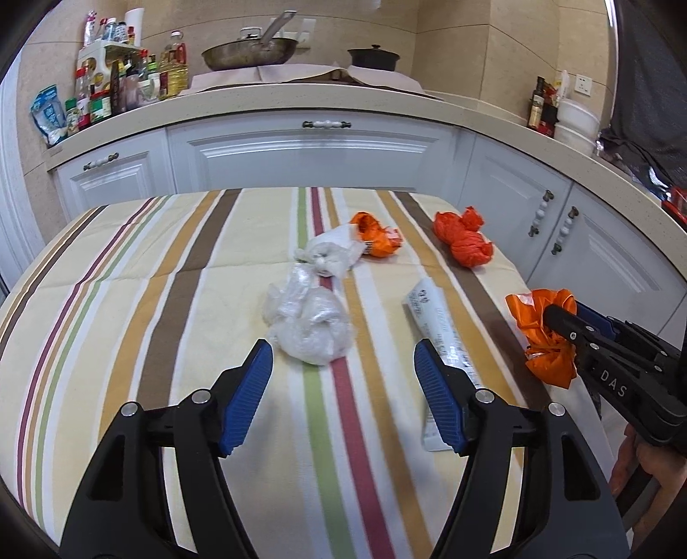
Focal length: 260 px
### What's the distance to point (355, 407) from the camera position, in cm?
15.4 centimetres

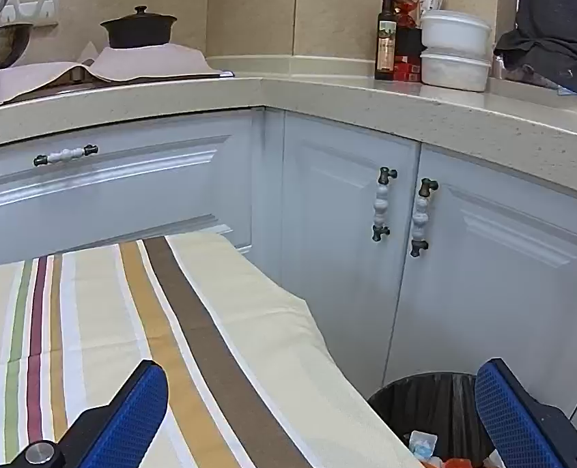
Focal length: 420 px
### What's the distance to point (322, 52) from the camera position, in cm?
97.3 centimetres

